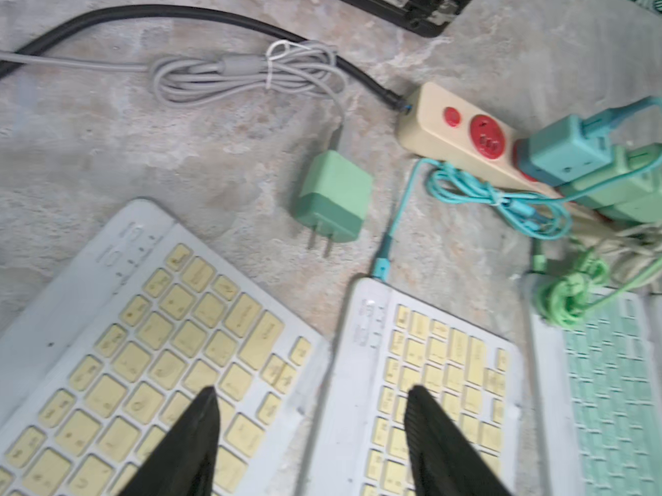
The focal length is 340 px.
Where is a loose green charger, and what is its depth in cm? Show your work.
Pixel: (333, 195)
Opposite edges: (319, 234), (350, 161)
Size in pixels = sqrt((350 - 319)^2 + (234 - 161)^2) = 79 px
Real size: about 5.0 cm
Distance from the camera = focal length * real size / size in pixels = 340 * 5.0 / 79 = 21.5 cm
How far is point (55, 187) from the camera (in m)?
0.19
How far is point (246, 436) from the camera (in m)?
0.19
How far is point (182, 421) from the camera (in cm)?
7.8
